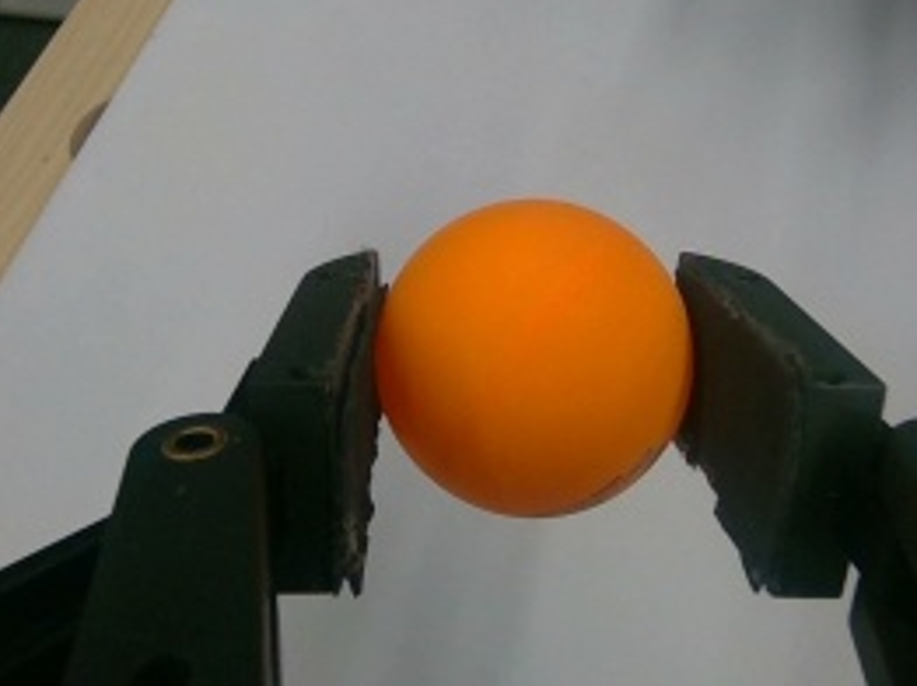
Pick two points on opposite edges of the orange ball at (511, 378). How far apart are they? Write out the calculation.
Physical span ≈ 3.7 cm
Opposite edges: (422, 468), (645, 245)
Span in pixels = sqrt((645 - 422)^2 + (468 - 245)^2) = 315 px
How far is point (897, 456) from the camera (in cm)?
6.6
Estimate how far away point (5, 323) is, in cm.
33.6
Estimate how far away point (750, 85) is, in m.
0.317
